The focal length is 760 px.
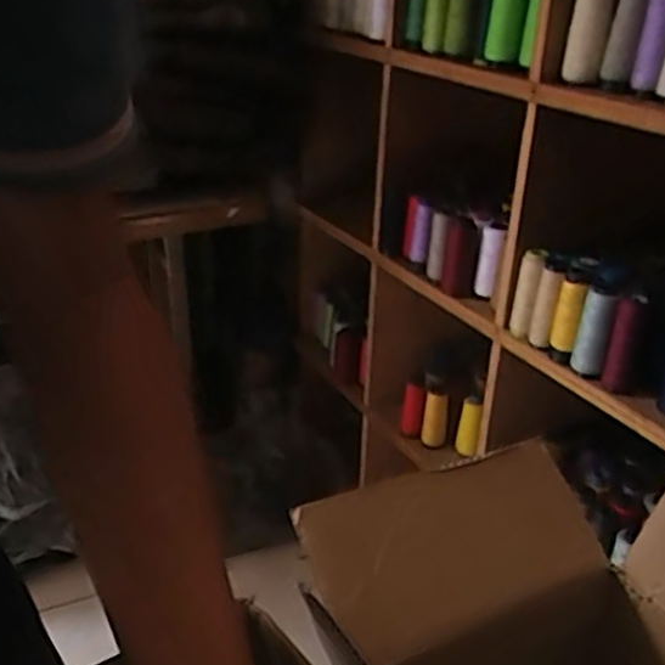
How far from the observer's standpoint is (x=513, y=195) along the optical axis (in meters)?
0.971

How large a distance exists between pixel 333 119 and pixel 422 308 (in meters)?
0.368

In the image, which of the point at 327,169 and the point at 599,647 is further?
the point at 327,169

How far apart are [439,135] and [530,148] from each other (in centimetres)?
20.3

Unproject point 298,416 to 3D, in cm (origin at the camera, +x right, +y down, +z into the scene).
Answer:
(-7.3, 18.7, 167.4)

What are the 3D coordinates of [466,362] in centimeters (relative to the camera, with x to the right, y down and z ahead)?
(22.7, 5.2, 126.5)

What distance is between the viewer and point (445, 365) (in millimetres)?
1291

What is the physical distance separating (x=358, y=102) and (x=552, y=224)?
0.484 meters

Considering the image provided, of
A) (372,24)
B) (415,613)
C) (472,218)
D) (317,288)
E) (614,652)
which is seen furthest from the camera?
(317,288)

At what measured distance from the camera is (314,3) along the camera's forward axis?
131.7 cm

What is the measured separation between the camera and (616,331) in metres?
0.862

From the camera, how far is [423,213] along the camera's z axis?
3.766 feet

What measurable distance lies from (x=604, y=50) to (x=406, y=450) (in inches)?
29.56

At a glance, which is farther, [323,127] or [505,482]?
[323,127]

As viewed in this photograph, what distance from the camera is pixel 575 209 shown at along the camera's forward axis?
890 mm

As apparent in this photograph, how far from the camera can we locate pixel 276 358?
169.5cm

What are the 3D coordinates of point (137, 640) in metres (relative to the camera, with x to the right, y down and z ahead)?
(-0.087, 0.138, 0.337)

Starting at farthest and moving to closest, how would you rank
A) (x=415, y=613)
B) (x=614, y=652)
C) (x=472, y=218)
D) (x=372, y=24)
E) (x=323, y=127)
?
(x=323, y=127), (x=372, y=24), (x=472, y=218), (x=614, y=652), (x=415, y=613)

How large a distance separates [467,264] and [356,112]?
356 millimetres

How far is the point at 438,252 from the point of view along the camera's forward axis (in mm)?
1125

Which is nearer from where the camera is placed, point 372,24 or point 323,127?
point 372,24

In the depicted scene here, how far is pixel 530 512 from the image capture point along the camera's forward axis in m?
0.530

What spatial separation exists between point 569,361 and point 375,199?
482 mm
